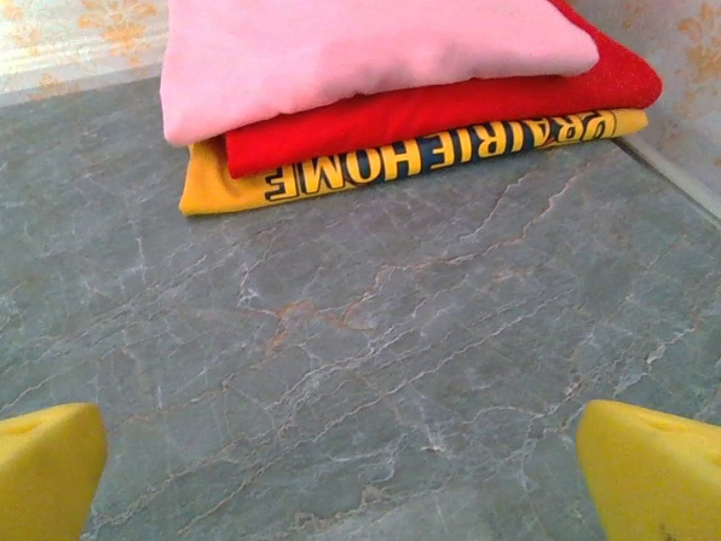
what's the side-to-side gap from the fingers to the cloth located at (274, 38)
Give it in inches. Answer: 1.4 left
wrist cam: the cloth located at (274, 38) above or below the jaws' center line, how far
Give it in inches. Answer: 2.5 up
